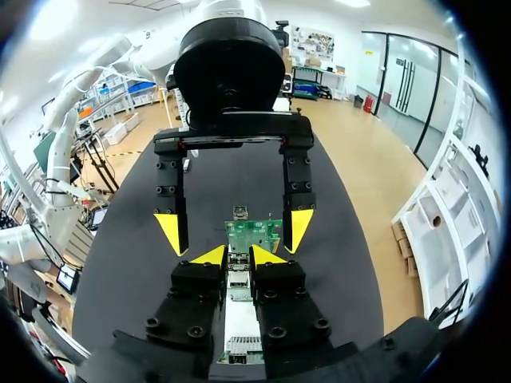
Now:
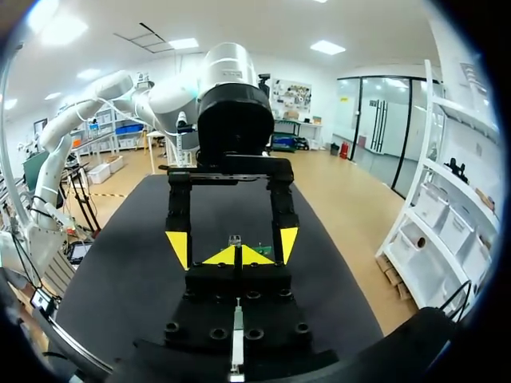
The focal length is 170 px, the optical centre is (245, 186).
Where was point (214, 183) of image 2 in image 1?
[213, 146]
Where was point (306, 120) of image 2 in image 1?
[329, 68]
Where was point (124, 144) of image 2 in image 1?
[138, 100]
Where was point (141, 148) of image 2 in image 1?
[157, 101]
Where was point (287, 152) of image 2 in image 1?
[309, 100]
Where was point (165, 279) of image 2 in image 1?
hidden
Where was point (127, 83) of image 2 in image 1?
[124, 45]
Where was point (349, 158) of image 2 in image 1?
[373, 113]
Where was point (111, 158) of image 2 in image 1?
[126, 117]
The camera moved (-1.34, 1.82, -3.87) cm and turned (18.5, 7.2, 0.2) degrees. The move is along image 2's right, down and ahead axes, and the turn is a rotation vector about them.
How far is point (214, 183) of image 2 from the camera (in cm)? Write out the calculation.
In image 1: (213, 146)
Lens distortion: small
Without the rotation = (213, 146) rotated by (-18.5, -7.2, -0.2) degrees = (191, 201)
Shift in x = 191 - 214 = -23 px
Pixels from centre = 191 - 245 = -54 px
Depth = (focal length * move right - pixels from centre * move ahead) / shift = (170 * (-1.34) - (-54) * (-3.87)) / (-23) = (-227.8 - 208.98) / (-23) = -436.78 / (-23) = 19.0 cm
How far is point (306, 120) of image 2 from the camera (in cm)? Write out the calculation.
In image 1: (329, 68)
Lens distortion: too large to triangulate
Depth ~ 419.9 cm
